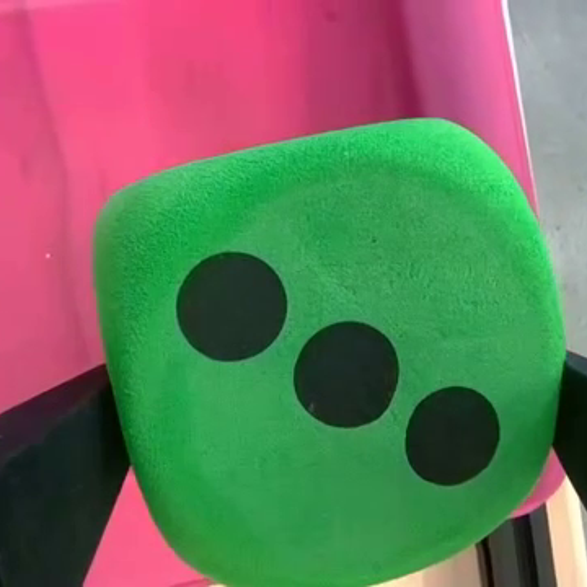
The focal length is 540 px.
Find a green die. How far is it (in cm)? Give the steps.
Location: (325, 282)
Endpoints: (118, 406), (559, 314)
Size in the image = √((559 − 118)² + (406 − 314)²) = 450 px
True size ≈ 7.4 cm
Distance = focal length × true size ÷ size in the image = 540 × 7.4 ÷ 450 = 8.9 cm
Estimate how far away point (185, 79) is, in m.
0.190
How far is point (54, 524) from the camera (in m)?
0.075
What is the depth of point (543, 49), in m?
1.068
